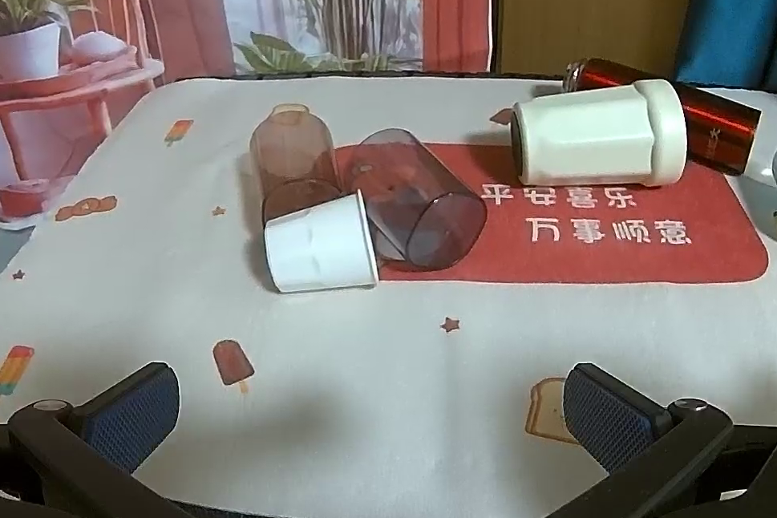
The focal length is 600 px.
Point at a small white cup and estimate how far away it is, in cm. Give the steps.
Location: (318, 242)
Edge pixels: (266, 262), (371, 238)
Apparent size = sqrt((371 - 266)^2 + (262 - 238)^2) = 108 px
Actual size: about 7.0 cm
Distance = focal length * actual size / apparent size = 600 * 7.0 / 108 = 38.9 cm
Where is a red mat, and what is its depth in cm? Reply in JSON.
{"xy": [607, 232], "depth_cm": 44.1}
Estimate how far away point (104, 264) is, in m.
0.441
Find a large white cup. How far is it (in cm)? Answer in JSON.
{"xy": [599, 132], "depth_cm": 43.9}
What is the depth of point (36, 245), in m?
0.462
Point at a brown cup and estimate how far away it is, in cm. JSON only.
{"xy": [294, 156], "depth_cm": 43.2}
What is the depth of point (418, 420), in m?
0.324
